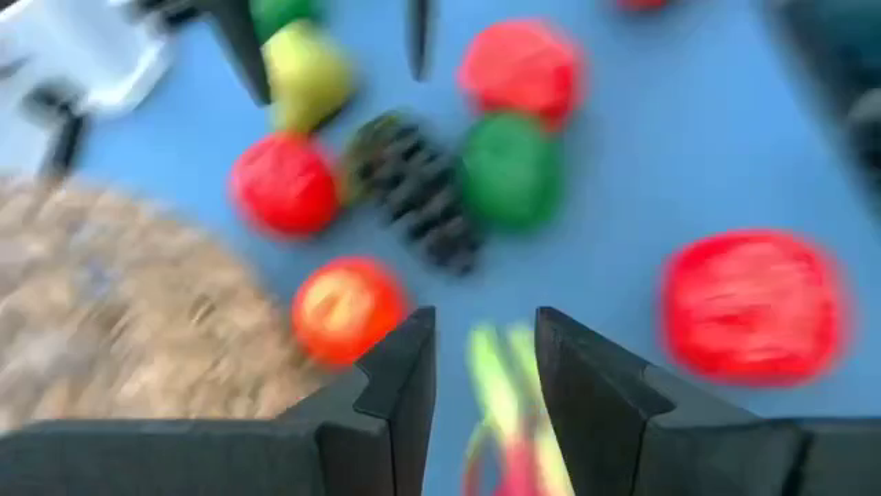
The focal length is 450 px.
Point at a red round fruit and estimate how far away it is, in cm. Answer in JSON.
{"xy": [521, 68], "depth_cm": 30.6}
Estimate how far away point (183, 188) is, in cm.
45.8
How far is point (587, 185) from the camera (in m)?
0.322
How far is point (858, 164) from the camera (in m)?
0.268
